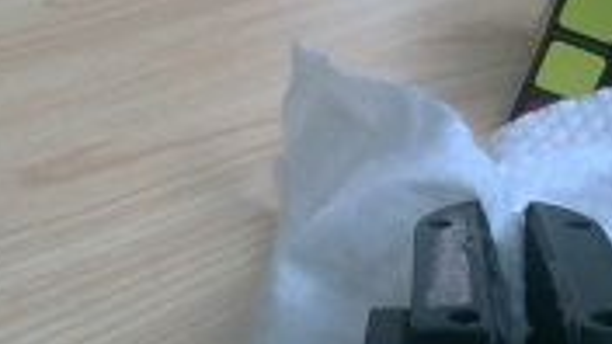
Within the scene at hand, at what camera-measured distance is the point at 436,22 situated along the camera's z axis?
0.237 m

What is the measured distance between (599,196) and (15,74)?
5.68 inches

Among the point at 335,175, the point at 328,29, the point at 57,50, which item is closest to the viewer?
the point at 335,175

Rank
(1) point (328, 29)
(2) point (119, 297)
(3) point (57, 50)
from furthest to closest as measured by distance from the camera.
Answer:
(1) point (328, 29) → (3) point (57, 50) → (2) point (119, 297)

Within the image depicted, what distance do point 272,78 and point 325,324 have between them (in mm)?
108

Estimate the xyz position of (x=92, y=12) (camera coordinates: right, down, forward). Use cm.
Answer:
(-5.6, -4.2, 22.0)

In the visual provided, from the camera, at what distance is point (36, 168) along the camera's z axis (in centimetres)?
18.0

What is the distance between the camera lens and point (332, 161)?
128 millimetres

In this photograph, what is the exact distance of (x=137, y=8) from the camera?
0.223 meters

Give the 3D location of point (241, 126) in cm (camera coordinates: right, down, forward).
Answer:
(-1.5, -1.1, 19.7)

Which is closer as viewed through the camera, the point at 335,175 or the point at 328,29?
the point at 335,175

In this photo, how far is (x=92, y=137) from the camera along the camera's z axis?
0.188 metres

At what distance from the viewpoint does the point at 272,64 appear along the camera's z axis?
0.214 metres

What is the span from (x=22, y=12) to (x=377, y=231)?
0.143m

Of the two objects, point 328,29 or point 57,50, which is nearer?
point 57,50

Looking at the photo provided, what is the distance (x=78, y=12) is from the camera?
8.61 inches

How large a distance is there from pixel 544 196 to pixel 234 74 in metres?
0.111

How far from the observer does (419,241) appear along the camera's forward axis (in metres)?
0.093

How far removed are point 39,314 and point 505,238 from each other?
97mm

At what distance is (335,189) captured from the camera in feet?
0.404

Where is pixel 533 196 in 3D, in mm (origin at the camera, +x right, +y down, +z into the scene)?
(37, 4, 118)

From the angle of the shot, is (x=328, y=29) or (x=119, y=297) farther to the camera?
(x=328, y=29)

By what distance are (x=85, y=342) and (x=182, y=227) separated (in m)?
0.033
